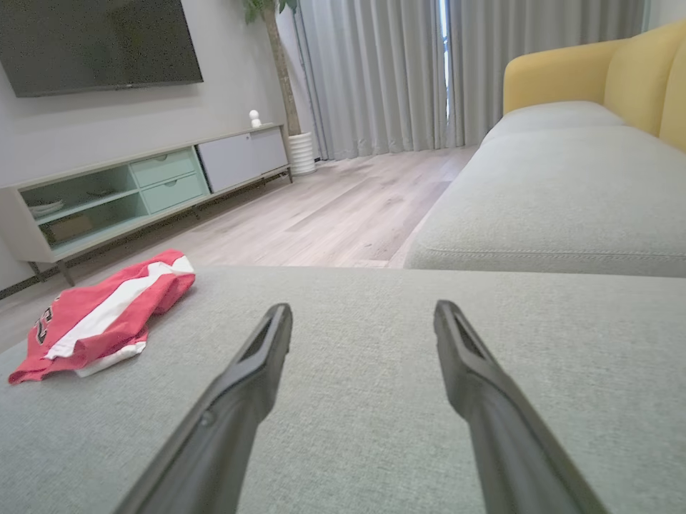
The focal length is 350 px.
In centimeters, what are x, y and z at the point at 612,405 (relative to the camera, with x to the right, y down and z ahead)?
(15.8, 8.7, 19.0)

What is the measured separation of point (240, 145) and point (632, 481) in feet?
9.218

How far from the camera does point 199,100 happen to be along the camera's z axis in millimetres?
2780

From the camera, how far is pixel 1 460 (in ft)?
0.845

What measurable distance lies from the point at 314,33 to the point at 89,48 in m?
2.263

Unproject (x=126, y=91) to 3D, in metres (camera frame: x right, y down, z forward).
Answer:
(-1.349, -1.032, 2.300)

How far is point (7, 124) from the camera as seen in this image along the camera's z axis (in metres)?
1.787

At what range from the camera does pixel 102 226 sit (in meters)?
2.043

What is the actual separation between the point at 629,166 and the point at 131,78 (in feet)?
8.500

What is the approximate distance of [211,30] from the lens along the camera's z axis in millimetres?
2866

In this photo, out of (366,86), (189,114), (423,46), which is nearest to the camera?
(189,114)

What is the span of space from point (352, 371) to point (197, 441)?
20.8cm

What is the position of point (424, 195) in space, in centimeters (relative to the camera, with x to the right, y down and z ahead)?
(49.1, -36.5, 211.9)

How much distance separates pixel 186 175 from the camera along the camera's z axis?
229.6cm

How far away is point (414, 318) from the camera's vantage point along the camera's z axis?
314 millimetres

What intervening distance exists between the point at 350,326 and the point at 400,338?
52 mm

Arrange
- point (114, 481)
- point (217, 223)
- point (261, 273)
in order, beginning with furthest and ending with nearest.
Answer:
point (217, 223)
point (261, 273)
point (114, 481)

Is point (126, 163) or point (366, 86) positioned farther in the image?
point (366, 86)

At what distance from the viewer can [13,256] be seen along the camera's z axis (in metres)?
1.811

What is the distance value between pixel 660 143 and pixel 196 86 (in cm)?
284.4

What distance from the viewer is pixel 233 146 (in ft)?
8.515

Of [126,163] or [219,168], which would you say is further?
[219,168]

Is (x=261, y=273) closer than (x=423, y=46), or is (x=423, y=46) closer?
(x=261, y=273)
